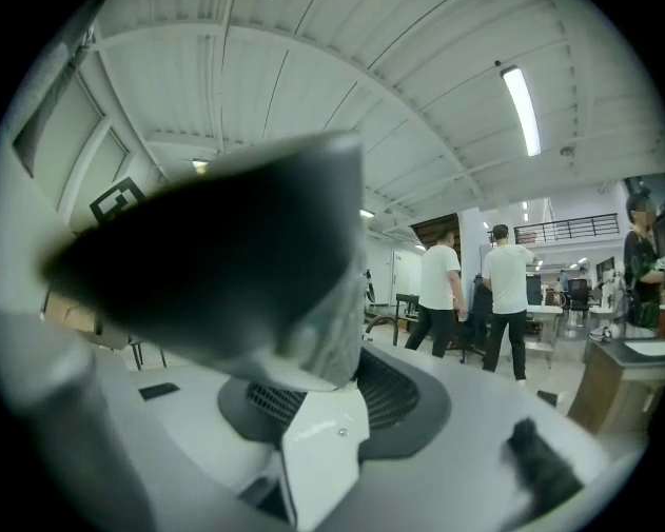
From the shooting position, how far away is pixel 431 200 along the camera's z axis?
121.97 inches

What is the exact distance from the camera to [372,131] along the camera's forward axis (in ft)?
5.394

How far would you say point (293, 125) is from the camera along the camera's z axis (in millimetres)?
1647

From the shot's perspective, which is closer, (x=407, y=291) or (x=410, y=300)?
(x=410, y=300)

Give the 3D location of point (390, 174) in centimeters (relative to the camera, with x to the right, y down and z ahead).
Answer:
(101.7, -161.9, 248.2)

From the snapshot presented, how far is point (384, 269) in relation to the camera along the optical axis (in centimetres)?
539.3

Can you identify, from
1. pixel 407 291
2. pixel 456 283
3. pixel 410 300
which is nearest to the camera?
pixel 456 283

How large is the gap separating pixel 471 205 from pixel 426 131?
2.069 meters

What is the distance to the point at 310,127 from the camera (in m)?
1.683

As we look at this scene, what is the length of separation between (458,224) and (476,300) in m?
2.032

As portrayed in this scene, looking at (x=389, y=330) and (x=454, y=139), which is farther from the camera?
(x=389, y=330)

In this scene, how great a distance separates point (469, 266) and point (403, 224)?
1.935 m

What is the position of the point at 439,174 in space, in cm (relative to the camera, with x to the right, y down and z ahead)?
(184.3, -157.9, 219.4)

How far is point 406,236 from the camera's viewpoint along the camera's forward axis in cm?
488.1

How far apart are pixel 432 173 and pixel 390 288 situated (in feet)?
13.308

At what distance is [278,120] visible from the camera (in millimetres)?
1547

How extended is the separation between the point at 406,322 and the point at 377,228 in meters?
2.864

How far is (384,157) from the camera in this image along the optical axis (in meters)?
2.104

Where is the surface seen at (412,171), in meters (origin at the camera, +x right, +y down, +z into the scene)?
(1.355, -1.614, 2.292)

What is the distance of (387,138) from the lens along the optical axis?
5.662 ft

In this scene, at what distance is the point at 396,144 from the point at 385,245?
3919 mm

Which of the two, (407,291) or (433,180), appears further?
(407,291)

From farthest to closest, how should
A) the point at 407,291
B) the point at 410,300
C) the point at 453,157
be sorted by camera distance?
the point at 407,291
the point at 410,300
the point at 453,157
